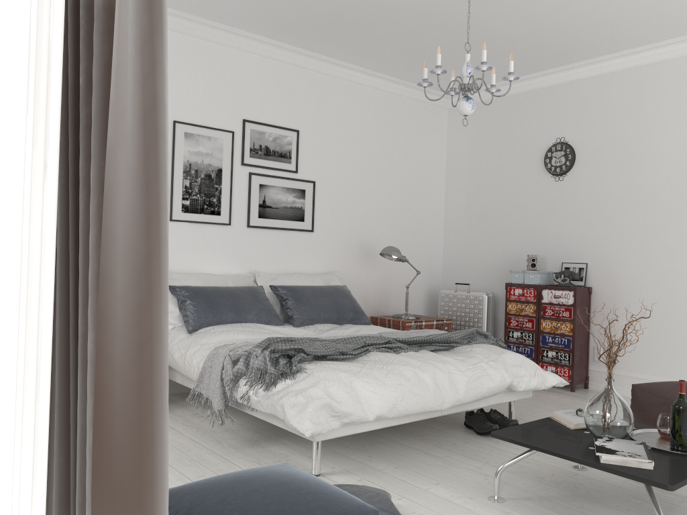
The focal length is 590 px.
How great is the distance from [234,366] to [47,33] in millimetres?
3033

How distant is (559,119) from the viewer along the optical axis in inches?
228

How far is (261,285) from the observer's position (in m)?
4.93

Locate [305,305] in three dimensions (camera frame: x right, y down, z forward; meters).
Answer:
(-0.31, 0.39, 4.86)

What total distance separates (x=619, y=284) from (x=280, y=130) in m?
3.34

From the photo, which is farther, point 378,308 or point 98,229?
point 378,308

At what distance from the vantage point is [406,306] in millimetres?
5827

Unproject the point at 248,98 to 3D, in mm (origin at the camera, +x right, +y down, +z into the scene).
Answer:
(-833, -1398, 5221)

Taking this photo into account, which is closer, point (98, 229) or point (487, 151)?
point (98, 229)

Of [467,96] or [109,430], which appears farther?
[467,96]

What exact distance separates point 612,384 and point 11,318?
2721 mm

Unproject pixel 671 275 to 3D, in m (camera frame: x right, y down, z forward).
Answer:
(2.73, 0.15, 4.95)

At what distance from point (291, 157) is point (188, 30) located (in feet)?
4.53

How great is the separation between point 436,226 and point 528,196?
3.78 feet

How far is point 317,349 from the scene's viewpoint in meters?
3.36

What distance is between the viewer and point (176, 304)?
4.40 m

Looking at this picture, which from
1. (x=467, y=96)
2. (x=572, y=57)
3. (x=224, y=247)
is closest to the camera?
(x=467, y=96)

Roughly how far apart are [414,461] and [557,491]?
2.47ft

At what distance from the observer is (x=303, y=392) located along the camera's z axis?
289 cm

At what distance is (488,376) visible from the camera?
364 centimetres

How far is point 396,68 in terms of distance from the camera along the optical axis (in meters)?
5.91

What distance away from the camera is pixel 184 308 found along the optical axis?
431 cm

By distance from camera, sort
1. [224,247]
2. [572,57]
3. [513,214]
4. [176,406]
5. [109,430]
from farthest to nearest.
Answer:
[513,214] → [572,57] → [224,247] → [176,406] → [109,430]
